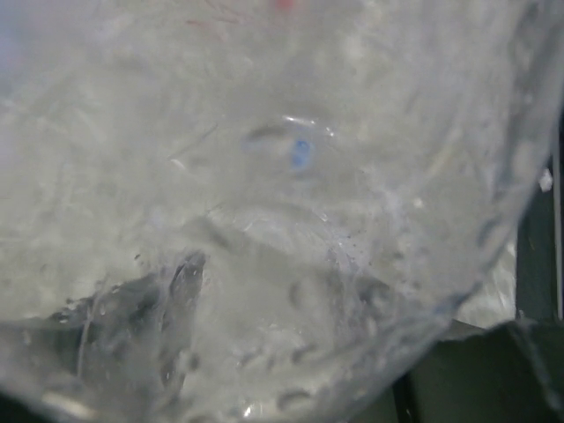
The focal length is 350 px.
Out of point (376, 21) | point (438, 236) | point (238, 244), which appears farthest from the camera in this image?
point (376, 21)

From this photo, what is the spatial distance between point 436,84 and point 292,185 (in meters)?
0.170

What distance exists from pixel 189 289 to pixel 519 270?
0.254 metres

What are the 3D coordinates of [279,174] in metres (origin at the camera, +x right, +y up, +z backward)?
(-0.001, 0.036, -0.311)

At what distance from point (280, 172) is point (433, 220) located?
0.133 metres

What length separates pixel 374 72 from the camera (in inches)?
13.29

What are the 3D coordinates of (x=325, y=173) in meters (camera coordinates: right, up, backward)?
(0.039, 0.035, -0.302)

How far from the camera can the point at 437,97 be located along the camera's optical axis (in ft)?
1.040

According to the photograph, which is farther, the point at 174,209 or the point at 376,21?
the point at 376,21

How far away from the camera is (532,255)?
0.260 m

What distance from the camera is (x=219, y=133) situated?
34.4 cm

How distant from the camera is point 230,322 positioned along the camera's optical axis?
0.845ft

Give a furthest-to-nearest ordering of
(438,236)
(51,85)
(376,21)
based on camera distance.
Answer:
1. (51,85)
2. (376,21)
3. (438,236)

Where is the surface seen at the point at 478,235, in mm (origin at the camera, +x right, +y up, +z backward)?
(151, -17, -262)

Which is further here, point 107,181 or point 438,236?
point 107,181

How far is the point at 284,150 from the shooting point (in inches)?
12.57

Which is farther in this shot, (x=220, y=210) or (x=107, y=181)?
(x=107, y=181)

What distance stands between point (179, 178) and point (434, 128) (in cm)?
23.6

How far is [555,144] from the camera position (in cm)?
28.6

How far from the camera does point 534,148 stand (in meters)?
0.288

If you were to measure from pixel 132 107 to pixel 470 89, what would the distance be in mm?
348

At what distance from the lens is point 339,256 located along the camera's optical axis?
0.269 metres

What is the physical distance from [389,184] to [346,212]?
0.044 m
